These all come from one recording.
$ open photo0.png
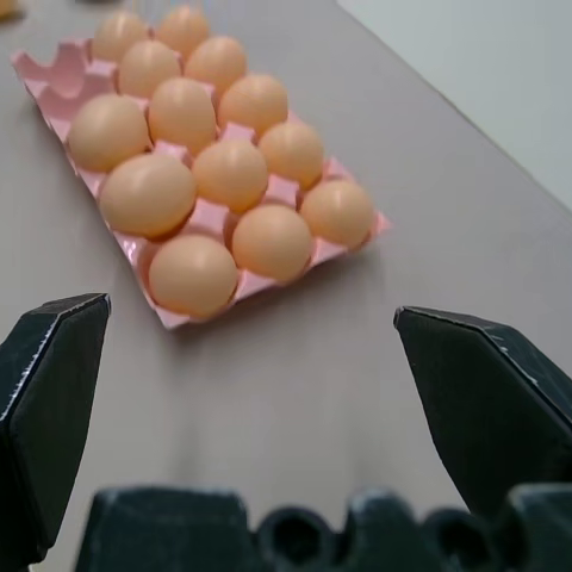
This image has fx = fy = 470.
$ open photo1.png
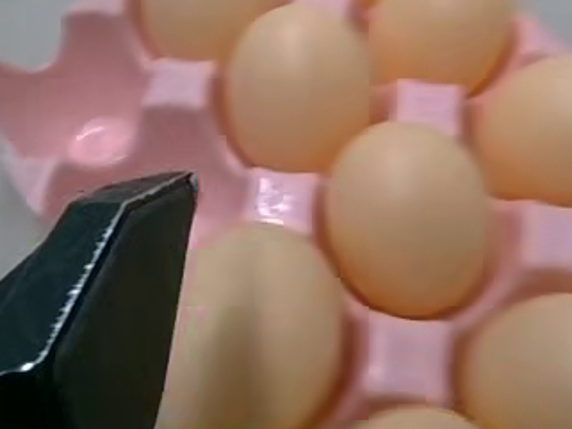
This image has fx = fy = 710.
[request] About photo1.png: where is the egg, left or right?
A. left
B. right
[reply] B
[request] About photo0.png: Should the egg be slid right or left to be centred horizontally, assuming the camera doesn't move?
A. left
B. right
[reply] B
